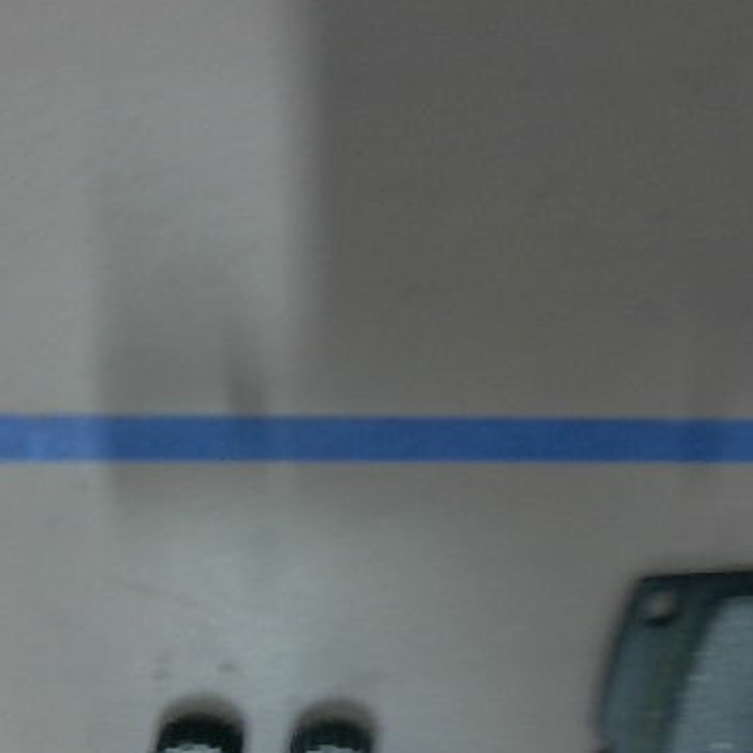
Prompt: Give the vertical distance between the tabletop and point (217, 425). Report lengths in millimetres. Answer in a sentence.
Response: Its height is 0 millimeters.

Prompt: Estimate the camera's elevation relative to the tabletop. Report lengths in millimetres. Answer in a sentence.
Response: It's 198 millimeters up.

